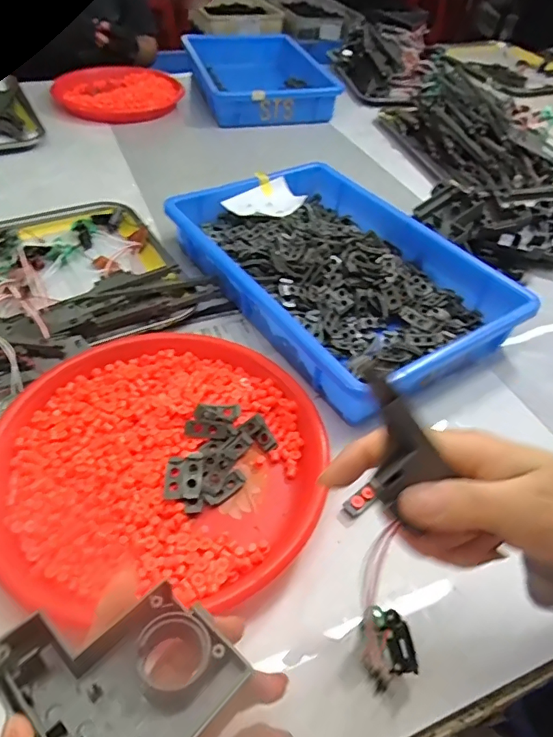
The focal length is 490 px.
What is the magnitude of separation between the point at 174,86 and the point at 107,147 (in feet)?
0.891

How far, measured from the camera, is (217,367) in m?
0.464

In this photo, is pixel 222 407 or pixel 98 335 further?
pixel 98 335

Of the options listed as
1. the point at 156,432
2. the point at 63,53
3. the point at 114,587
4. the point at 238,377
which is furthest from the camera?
the point at 63,53

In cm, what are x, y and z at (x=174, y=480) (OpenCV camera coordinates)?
(-7.9, 8.6, 37.9)

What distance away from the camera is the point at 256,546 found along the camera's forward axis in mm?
355

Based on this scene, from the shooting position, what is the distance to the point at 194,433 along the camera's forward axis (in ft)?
1.363

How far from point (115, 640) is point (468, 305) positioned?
0.488 metres

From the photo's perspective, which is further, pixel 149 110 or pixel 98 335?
pixel 149 110

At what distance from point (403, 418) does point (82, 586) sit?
255 millimetres

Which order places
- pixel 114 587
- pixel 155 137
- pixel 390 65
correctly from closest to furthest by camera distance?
1. pixel 114 587
2. pixel 155 137
3. pixel 390 65

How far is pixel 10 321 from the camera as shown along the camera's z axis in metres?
0.465

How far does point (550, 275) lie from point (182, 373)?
1.645ft

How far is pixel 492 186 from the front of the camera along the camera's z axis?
77.9 centimetres

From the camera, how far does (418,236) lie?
1.922 ft

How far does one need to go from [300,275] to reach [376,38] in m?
0.824

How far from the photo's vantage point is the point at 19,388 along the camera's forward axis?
0.429 m

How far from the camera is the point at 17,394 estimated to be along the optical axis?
1.403ft

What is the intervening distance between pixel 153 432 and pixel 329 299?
0.777 feet

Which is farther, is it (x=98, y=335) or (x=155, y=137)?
(x=155, y=137)

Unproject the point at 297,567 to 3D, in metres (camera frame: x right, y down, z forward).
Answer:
(0.015, 0.140, 0.347)

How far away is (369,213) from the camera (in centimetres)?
64.5

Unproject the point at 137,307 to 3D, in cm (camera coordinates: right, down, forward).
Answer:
(-14.1, -6.2, 50.0)
